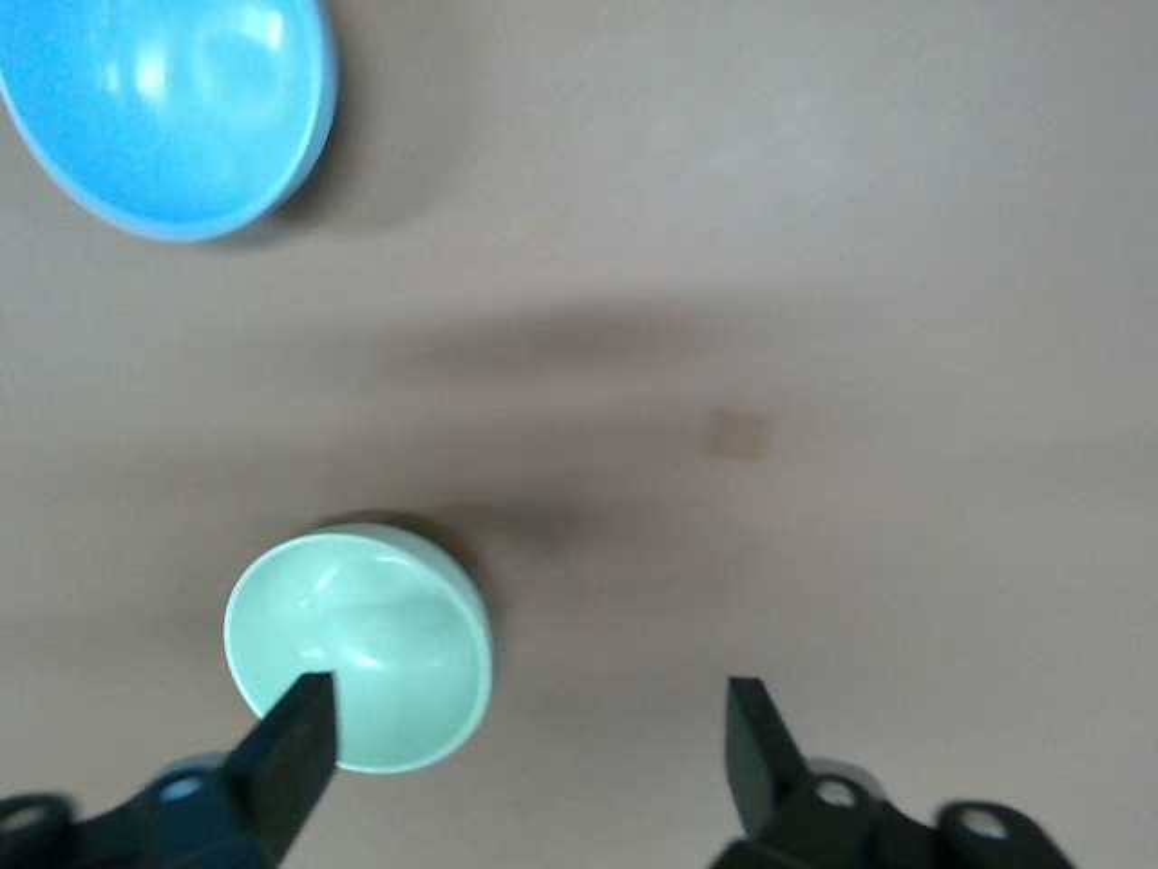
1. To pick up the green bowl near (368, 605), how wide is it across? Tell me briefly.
The width of the green bowl near (368, 605) is 12.8 centimeters.
